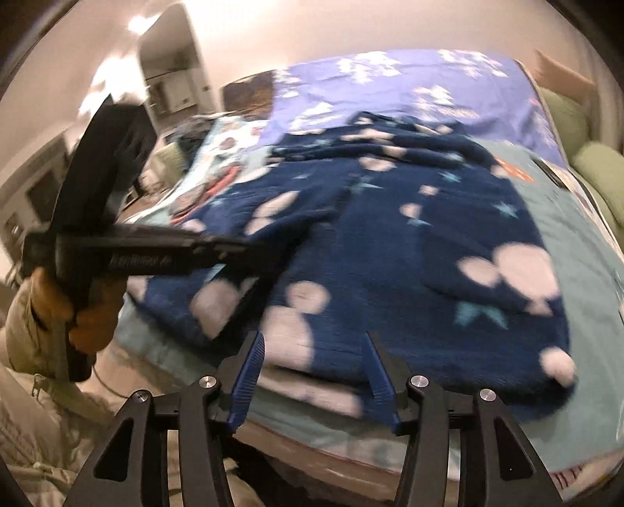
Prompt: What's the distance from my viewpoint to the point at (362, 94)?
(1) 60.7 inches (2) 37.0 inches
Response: 2

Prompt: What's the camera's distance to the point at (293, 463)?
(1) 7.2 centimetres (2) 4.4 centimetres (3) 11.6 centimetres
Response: 3

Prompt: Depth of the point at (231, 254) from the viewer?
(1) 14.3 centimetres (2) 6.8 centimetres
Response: 1

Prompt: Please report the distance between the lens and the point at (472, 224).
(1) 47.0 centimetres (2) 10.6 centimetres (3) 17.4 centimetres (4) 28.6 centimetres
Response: 3

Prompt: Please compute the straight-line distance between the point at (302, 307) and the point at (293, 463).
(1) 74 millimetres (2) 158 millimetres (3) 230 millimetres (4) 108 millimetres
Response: 4

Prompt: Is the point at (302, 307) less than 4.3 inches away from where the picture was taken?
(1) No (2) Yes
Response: 1

